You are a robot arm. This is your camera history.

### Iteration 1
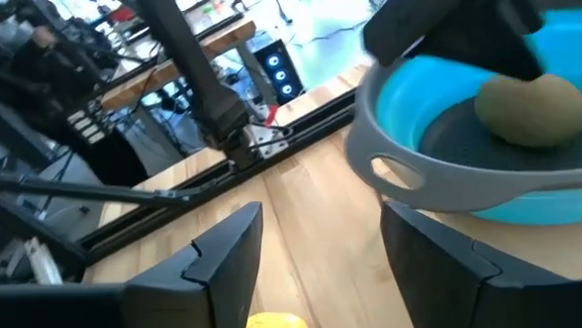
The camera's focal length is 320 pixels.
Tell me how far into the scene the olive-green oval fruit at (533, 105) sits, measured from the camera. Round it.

0.21 m

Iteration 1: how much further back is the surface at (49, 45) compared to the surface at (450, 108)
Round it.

1.22 m


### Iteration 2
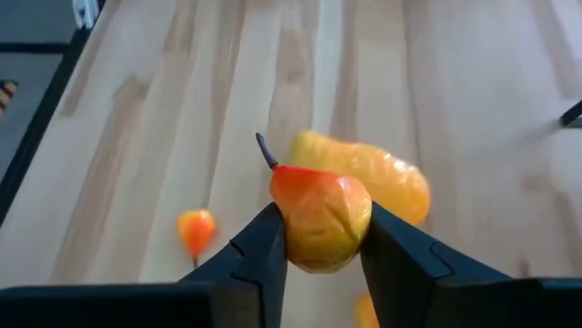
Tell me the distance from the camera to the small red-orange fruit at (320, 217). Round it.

0.09 m

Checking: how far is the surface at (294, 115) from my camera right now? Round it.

0.32 m


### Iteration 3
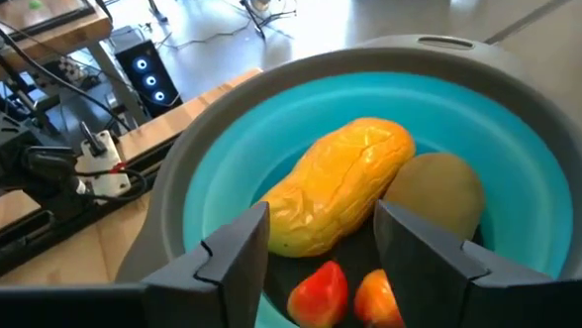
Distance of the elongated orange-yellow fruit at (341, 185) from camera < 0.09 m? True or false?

false


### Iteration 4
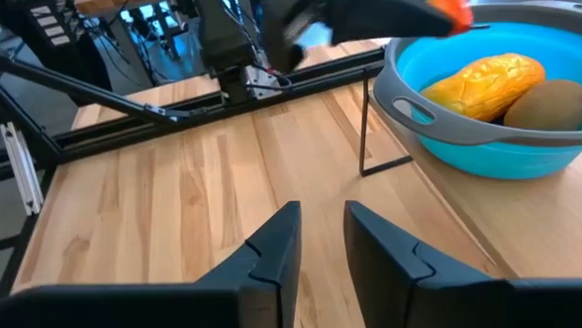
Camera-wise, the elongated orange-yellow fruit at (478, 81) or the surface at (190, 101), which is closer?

the elongated orange-yellow fruit at (478, 81)

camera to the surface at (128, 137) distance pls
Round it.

0.62 m

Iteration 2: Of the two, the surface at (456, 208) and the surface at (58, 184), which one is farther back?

the surface at (58, 184)


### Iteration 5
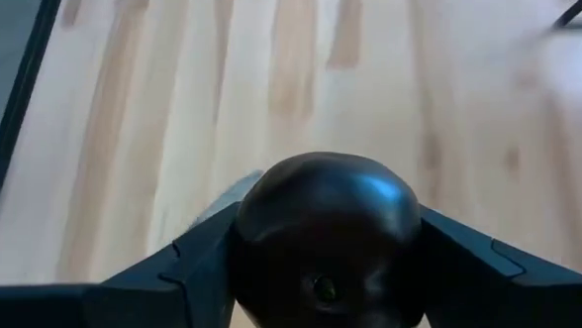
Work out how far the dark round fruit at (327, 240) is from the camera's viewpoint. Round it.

0.08 m

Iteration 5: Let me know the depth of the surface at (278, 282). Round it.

0.08 m


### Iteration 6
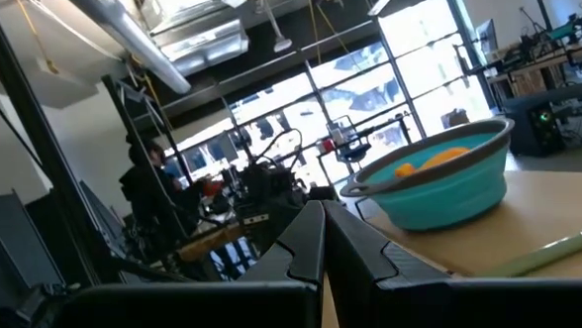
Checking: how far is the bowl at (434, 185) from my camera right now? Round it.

0.33 m

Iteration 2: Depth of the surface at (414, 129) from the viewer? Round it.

0.30 m

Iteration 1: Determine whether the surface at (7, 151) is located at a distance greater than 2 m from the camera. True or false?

true

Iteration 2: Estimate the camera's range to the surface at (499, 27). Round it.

0.35 m

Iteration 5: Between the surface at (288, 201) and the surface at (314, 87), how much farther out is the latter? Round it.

0.22 m

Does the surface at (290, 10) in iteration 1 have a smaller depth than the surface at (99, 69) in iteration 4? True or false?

false

